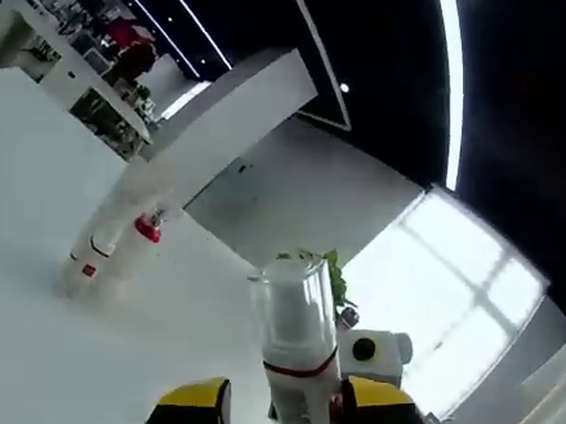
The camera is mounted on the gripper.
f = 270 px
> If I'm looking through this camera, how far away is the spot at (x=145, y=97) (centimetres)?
It's roughly 428.1 cm from the lens.
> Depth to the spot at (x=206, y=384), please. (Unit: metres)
The camera is 0.088 m from the spot at (x=206, y=384).
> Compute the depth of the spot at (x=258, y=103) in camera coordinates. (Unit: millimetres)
Estimated at 2804 mm.
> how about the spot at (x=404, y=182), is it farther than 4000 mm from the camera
No.
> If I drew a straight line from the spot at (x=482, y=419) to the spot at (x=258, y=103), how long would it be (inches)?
Just about 150.9 in.
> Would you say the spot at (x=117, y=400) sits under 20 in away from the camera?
Yes.
